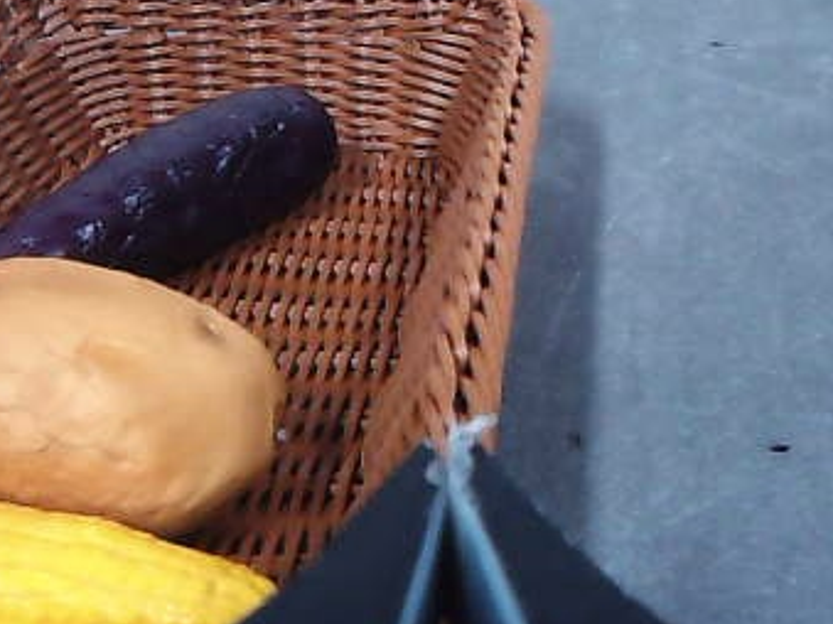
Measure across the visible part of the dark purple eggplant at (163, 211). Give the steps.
Physical size ≈ 3.9 cm
Endpoints: (128, 145), (192, 264)
Apparent size = √((192 - 128)² + (264 - 145)²) = 135 px
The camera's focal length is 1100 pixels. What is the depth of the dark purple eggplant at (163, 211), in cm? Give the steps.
Distance from the camera = focal length × physical size / apparent size = 1100 × 3.9 / 135 = 31.8 cm
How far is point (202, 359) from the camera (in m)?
0.229
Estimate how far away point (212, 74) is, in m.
0.382
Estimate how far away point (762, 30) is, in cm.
48.4
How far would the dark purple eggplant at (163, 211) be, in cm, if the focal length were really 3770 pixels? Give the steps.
Distance from the camera = focal length × physical size / apparent size = 3770 × 3.9 / 135 = 108.9 cm
